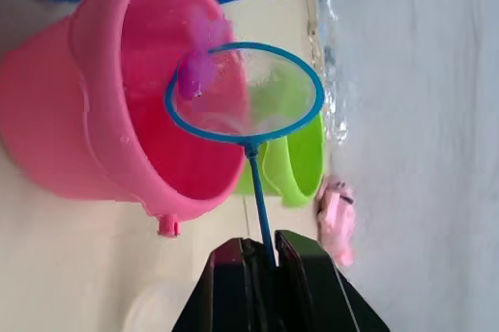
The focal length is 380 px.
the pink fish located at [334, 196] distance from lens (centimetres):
69.9
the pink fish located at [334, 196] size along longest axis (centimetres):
17.4
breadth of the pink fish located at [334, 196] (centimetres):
7.6
